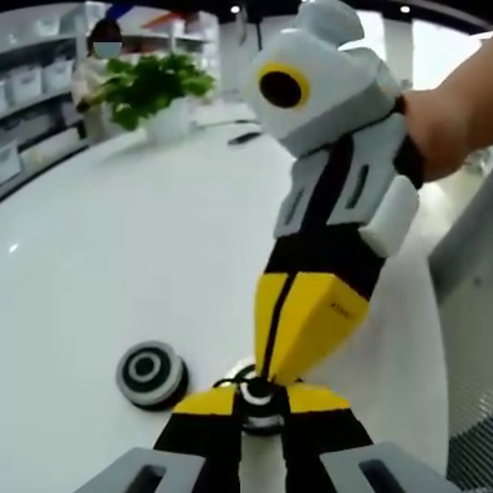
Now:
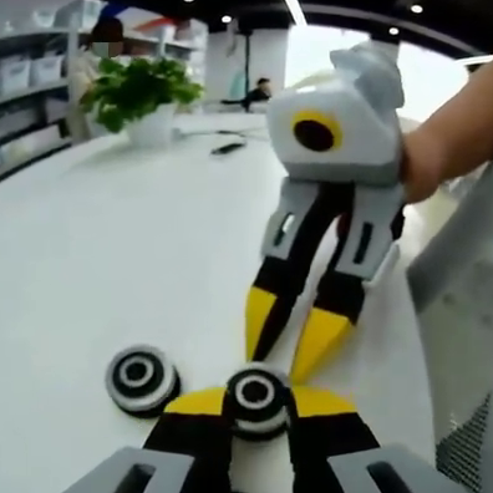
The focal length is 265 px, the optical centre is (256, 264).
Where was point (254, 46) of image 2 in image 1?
[265, 33]
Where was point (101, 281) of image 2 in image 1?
[118, 279]
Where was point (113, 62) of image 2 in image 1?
[122, 62]
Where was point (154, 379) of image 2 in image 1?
[162, 372]
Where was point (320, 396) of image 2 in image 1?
[314, 392]
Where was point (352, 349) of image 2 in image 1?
[367, 340]
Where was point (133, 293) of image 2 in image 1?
[148, 288]
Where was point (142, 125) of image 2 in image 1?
[158, 120]
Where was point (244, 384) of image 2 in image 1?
[252, 378]
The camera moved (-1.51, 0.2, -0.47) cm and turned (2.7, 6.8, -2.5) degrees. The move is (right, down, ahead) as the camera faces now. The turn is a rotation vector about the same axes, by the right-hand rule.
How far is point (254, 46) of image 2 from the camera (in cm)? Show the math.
In image 1: (265, 33)
Lens distortion: too large to triangulate
Estimated depth ≈ 379.1 cm
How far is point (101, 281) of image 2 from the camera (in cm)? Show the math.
In image 1: (118, 279)
Lens distortion: too large to triangulate
Estimated depth ≈ 21.2 cm
